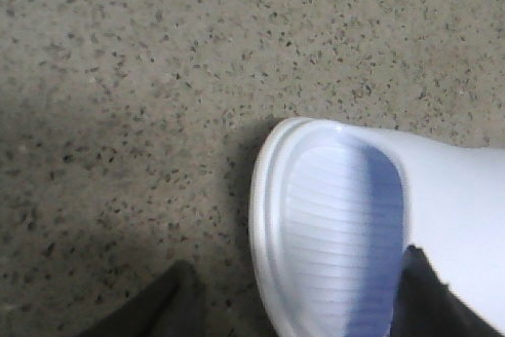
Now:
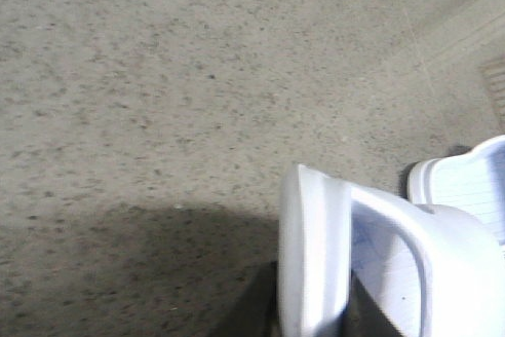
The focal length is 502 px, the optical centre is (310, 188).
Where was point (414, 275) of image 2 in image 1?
out of view
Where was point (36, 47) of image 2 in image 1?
[383, 85]
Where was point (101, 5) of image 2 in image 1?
[432, 42]
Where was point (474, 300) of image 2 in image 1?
out of view
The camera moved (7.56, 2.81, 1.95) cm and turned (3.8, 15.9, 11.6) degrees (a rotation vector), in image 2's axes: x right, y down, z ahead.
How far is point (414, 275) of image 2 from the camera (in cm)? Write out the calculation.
Same point in image 1: out of view, so can't triangulate
Depth by eye ≈ 17.2 cm
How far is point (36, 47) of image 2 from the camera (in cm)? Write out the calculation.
Same point in image 1: (383, 85)
Lens distortion: small
Without the rotation = (383, 85) rotated by (-3.8, -15.9, -11.6) degrees = (225, 121)
Disparity in x = 225 - 36 = 189 px
Pixels from centre = 225 - 310 = -85 px
Depth = (focal length · move right - pixels from centre · move ahead) / disparity = (502 · 7.56 - (-85) · 1.95) / 189 = (3795.12 - (-165.75)) / 189 = 3960.87 / 189 = 21.0 cm
